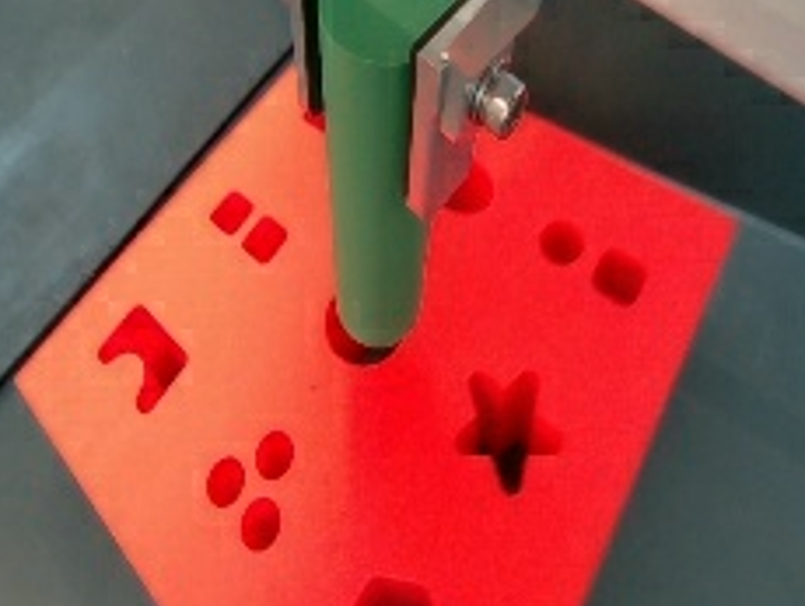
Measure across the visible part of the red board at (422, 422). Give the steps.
Real size ≈ 23.3 cm
Endpoints: (93, 288), (621, 504)
Apparent size = √((621 − 93)² + (504 − 288)²) = 570 px
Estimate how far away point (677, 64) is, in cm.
27.3
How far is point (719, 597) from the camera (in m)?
0.203
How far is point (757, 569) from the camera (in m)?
0.205
